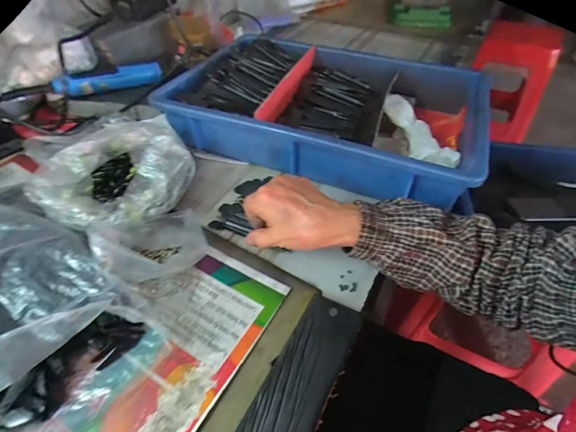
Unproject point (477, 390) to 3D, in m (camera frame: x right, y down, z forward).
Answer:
(0.244, 0.224, 0.428)

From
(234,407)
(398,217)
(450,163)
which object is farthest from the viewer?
(450,163)

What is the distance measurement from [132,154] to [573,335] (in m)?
0.49

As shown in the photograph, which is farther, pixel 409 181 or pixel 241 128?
pixel 241 128

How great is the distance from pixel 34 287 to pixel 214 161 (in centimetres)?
27.6

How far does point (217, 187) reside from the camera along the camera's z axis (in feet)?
1.53

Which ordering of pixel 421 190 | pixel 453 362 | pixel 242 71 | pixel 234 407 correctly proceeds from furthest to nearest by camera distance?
1. pixel 242 71
2. pixel 453 362
3. pixel 421 190
4. pixel 234 407

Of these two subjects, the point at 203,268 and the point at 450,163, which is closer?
the point at 203,268

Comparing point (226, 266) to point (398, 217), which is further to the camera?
point (226, 266)

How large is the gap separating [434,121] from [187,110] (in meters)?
0.41

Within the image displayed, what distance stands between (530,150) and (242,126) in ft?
1.84

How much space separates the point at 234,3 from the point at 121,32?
56.6 centimetres

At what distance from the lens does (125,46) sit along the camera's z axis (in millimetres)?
619

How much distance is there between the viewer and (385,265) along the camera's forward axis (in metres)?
0.31

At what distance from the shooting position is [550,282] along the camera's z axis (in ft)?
0.92

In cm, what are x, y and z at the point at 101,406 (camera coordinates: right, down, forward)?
(-14.8, 15.0, 26.4)

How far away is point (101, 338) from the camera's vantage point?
0.971ft

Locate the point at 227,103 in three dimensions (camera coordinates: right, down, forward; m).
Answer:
(-0.091, -0.169, 0.499)

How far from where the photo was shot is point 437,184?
1.205 ft

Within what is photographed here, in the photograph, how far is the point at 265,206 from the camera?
31.9 centimetres

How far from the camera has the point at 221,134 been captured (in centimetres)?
46.3

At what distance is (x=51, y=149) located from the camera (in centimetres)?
46.3

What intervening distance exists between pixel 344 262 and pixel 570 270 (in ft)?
0.63
